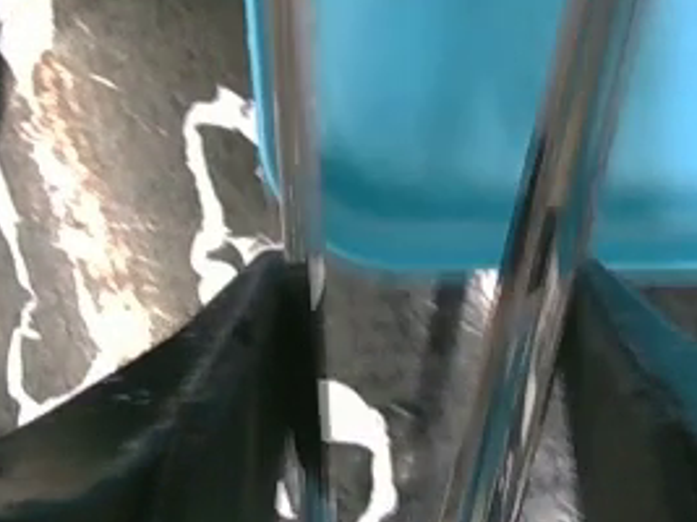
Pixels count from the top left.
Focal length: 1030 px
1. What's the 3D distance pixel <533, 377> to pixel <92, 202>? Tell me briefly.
8.2 cm or so.
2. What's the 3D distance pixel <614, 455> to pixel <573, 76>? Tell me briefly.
7.7 cm or so.
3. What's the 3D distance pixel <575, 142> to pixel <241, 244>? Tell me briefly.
5.8 cm or so.
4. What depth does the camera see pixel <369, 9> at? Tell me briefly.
That's 15.4 cm.
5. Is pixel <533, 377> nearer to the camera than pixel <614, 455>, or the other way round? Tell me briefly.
It looks like pixel <614, 455> is nearer.
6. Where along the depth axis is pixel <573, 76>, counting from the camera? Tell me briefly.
Close to 15.7 cm.
